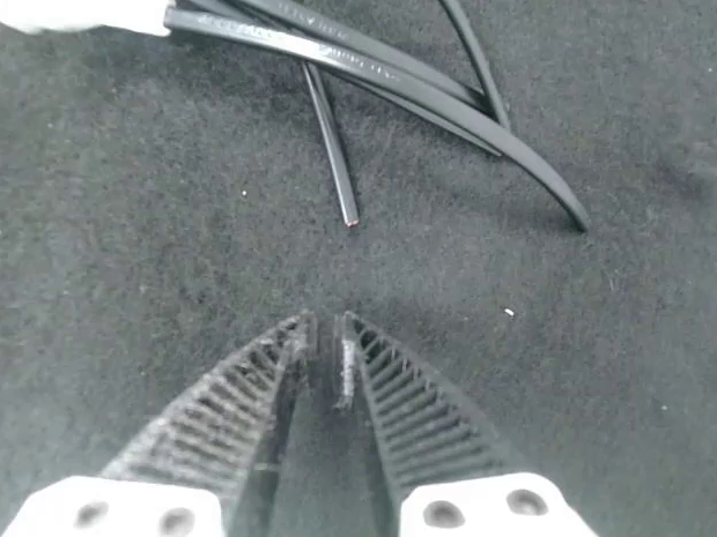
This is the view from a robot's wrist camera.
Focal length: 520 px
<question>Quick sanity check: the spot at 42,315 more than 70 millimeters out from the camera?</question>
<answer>Yes.</answer>
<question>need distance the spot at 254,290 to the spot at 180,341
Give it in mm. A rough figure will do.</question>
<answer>22 millimeters.</answer>
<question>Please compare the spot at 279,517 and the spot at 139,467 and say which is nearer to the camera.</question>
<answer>The spot at 139,467.</answer>
